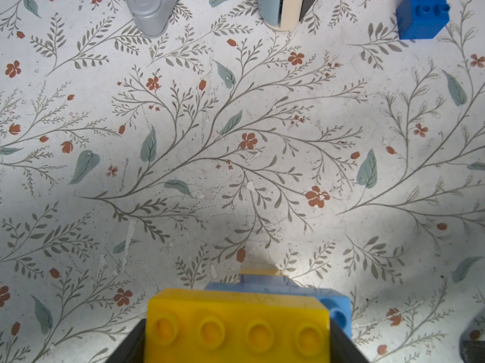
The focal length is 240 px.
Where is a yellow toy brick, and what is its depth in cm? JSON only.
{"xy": [236, 348], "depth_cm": 7.8}
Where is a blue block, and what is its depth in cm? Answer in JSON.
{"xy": [423, 8], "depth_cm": 21.2}
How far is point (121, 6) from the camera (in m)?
0.247
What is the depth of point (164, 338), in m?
0.079
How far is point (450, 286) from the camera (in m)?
0.191
